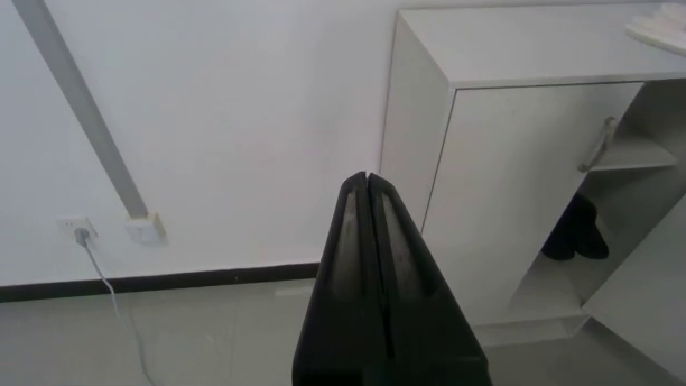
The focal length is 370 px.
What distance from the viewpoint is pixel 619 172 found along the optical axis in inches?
30.10

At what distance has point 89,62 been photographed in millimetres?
601

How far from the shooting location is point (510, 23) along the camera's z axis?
52.7cm

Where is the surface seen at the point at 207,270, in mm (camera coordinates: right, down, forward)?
(-366, 212, 986)

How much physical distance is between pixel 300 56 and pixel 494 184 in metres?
0.38

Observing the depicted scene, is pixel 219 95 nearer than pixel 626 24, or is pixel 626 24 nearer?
pixel 626 24

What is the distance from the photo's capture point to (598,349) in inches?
37.51

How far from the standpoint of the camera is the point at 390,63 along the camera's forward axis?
66.5 cm

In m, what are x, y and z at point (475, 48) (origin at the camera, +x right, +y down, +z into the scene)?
(0.166, -0.179, 0.462)

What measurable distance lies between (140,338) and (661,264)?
1174 millimetres

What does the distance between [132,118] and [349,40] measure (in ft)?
1.37

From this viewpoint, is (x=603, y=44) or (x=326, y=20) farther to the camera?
(x=326, y=20)

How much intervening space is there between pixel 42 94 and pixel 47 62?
7.9 cm

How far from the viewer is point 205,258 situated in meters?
0.96

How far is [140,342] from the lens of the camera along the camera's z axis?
0.92 metres

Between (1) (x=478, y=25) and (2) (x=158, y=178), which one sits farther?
(2) (x=158, y=178)

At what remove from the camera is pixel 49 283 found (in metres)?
0.95

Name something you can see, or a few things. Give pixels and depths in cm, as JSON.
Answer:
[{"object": "shelf", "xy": [641, 157], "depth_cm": 64.1}]
